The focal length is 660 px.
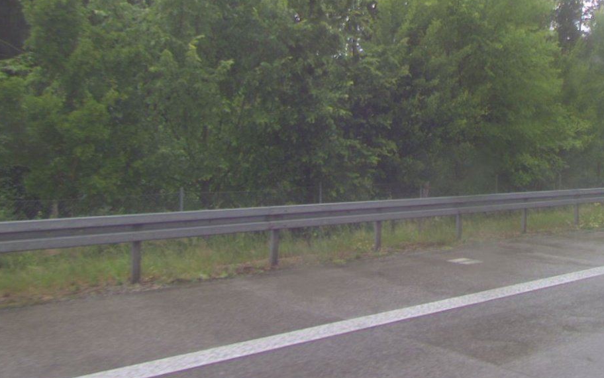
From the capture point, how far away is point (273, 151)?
42.4ft

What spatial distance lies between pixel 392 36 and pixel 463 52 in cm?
169

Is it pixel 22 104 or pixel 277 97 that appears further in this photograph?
pixel 277 97

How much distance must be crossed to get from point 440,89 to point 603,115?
7.04m

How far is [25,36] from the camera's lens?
400 inches

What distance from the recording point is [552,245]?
10.3 metres

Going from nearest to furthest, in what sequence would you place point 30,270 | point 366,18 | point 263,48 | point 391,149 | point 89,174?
point 30,270
point 89,174
point 263,48
point 366,18
point 391,149

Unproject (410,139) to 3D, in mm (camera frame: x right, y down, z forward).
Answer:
(2488, -1085, 14839)

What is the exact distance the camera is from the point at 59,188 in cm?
1056

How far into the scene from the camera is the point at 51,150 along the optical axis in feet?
34.2

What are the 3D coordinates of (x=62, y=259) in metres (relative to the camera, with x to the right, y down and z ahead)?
(-3.04, 0.86, 8.64)

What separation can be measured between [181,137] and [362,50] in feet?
13.8

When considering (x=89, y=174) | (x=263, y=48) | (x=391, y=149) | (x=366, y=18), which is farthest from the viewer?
(x=391, y=149)

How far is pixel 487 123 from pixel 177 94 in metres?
8.18

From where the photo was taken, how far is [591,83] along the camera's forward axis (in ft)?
64.2

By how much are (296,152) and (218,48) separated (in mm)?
2405

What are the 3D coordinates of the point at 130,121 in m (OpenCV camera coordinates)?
(-2.95, -1.14, 11.54)

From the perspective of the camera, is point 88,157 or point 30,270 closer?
point 30,270

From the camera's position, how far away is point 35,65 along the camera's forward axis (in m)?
10.6

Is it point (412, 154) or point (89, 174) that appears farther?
point (412, 154)

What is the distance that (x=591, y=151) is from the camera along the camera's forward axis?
19.0 m

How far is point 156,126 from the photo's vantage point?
477 inches

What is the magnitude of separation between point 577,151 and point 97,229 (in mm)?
16300
